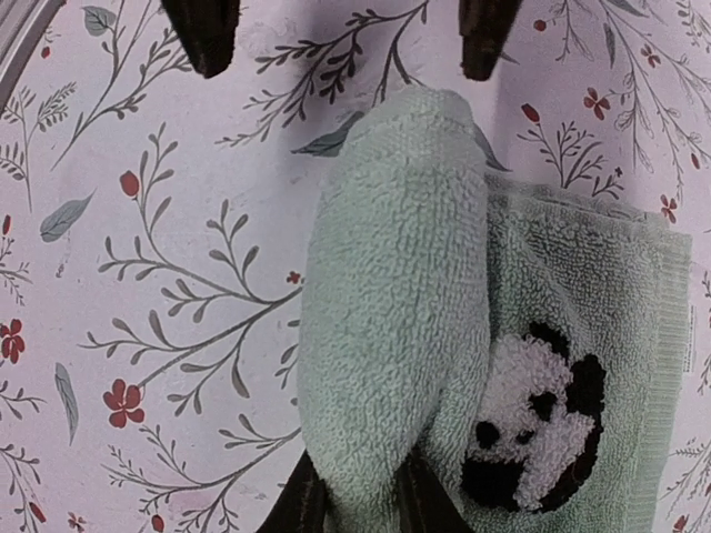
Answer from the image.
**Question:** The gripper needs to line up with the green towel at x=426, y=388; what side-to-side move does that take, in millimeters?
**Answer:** 13 millimeters right

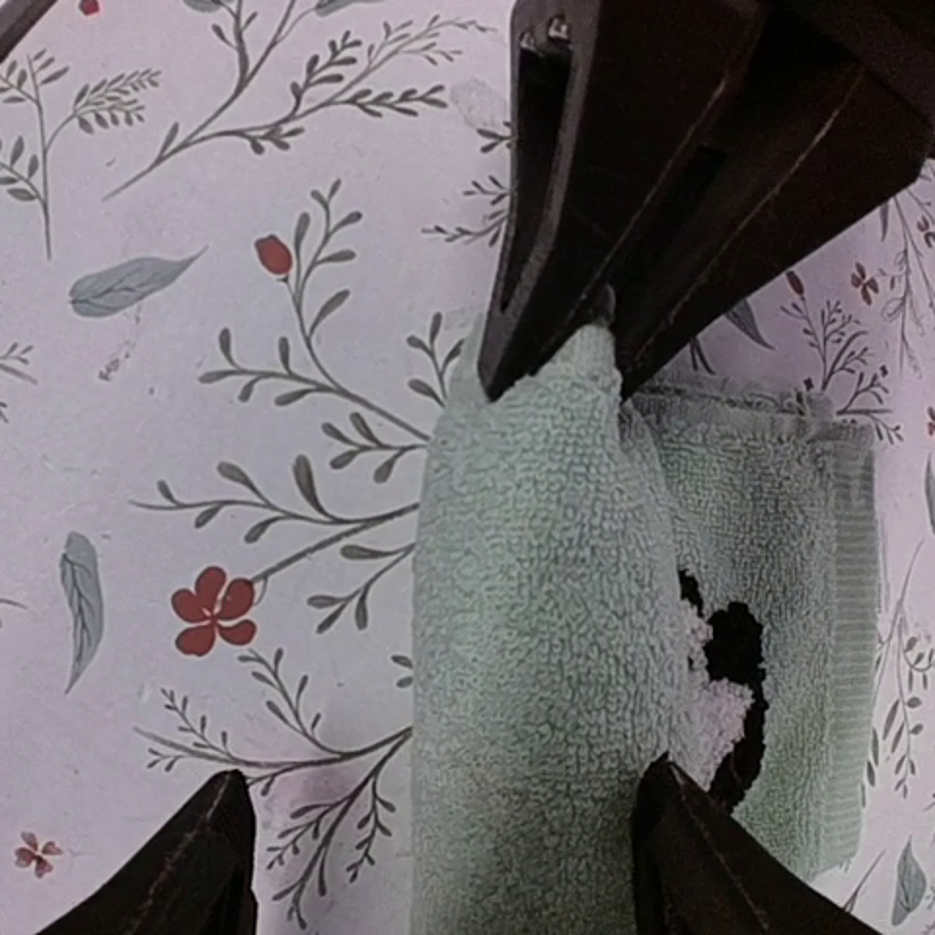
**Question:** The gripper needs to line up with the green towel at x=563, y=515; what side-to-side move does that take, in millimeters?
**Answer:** 18 millimeters right

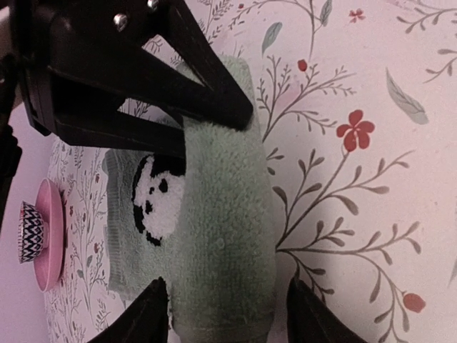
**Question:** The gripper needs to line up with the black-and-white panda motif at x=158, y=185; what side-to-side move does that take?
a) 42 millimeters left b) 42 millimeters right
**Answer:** a

